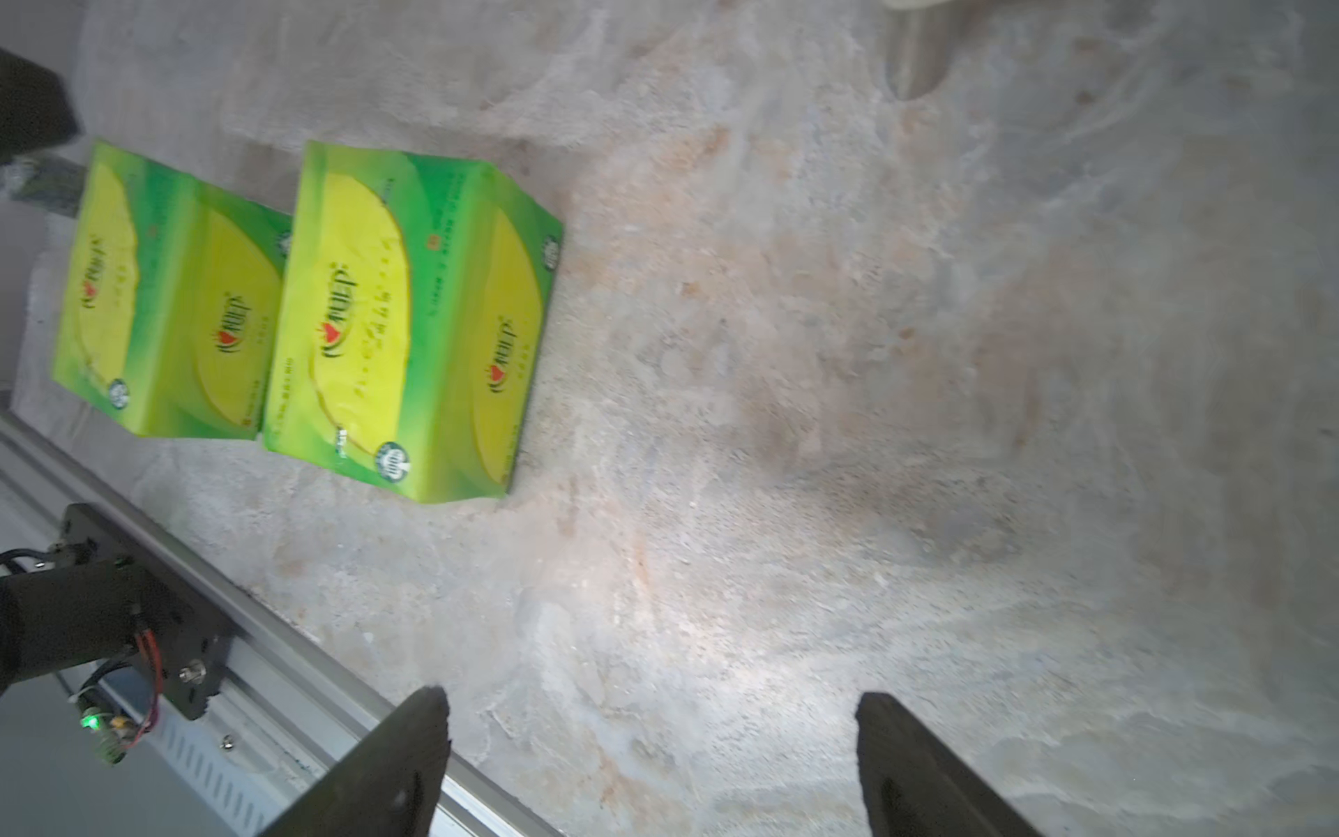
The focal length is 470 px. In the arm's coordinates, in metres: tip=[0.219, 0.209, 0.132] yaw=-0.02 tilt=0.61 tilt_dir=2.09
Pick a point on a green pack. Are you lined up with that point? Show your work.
Green pack: pixel (425, 248)
Spot straight below the gripper: (744, 578)
Gap right in the image: about -0.122 m
Gap up in the image: about 0.131 m
Image right, in the arm's axes = (cos(yaw), sin(yaw)) = (cos(-0.02), sin(-0.02)) = (1.000, -0.020)
Image up, in the arm's axes = (-sin(yaw), cos(yaw)) = (0.020, 1.000)
Move = gap right * image right + gap up * image up = -0.122 * (1.000, -0.020) + 0.131 * (0.020, 1.000) = (-0.119, 0.133) m
Goal = tip + move = (0.219, 0.209) + (-0.119, 0.133) = (0.100, 0.342) m
Length of the move = sqrt((-0.119)^2 + 0.133^2) = 0.178 m
Lined up (within 0.02 m)? 0.178 >= 0.02, so no
